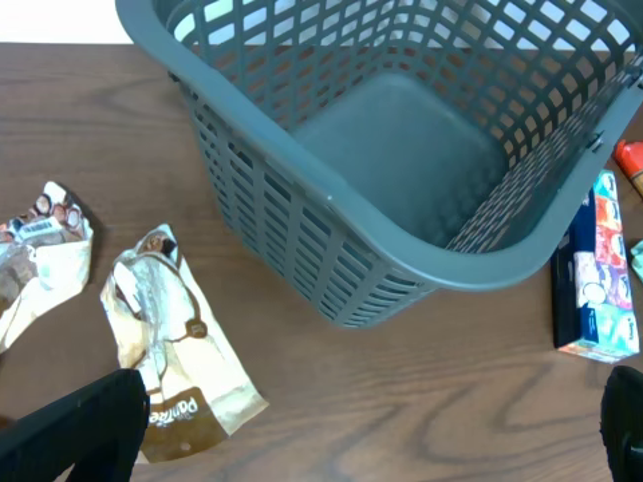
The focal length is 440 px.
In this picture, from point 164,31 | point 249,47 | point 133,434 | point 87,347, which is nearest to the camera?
point 133,434

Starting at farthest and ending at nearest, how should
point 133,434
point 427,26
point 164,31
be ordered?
point 427,26 → point 164,31 → point 133,434

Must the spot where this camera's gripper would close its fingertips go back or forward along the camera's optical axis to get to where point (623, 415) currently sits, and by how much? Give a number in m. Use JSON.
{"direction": "back", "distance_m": 0.021}

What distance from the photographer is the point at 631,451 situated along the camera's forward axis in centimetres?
7.4

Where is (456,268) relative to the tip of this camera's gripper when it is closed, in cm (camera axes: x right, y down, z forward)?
(5.9, -2.1, 11.2)

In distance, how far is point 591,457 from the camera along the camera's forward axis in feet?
1.481

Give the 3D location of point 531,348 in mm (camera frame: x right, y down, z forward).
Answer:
(250, 128, 499)

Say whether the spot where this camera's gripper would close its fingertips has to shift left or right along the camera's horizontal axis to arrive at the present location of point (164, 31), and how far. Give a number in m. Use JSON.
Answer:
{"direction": "left", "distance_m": 0.092}

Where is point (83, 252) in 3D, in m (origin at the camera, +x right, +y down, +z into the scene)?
(-0.219, 0.011, 0.417)

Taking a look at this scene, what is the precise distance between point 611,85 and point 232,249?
1.336 ft

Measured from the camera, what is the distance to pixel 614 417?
7.8cm

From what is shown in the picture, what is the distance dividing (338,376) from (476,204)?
0.916 ft

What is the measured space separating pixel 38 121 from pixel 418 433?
1.823ft

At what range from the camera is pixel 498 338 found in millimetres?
499

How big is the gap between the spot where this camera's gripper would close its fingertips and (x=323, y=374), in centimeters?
36.8

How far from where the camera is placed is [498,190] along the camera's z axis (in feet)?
1.599

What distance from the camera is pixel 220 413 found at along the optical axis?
0.408 m

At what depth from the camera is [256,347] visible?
1.476 feet

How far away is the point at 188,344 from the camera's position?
430 millimetres

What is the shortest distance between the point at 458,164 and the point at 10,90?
0.564m

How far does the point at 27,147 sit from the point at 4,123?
4.3cm

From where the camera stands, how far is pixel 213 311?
46.0 cm

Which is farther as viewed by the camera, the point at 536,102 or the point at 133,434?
the point at 536,102

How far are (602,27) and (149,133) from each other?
523 mm

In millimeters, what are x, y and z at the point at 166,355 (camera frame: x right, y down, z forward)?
(-140, 105, 407)

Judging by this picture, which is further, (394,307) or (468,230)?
(468,230)

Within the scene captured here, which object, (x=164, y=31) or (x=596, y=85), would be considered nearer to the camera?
(x=164, y=31)
